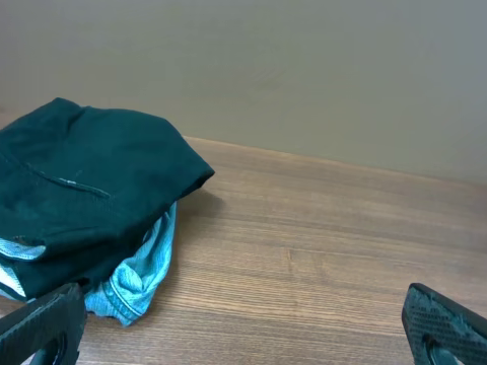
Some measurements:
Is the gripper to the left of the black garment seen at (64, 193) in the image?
No
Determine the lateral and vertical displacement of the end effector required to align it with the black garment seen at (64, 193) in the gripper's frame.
17.4 centimeters left, then 7.4 centimeters down
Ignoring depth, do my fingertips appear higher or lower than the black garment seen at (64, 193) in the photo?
Lower
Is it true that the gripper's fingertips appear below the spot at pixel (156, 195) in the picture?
Yes
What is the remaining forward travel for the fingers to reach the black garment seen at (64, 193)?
20.6 centimeters
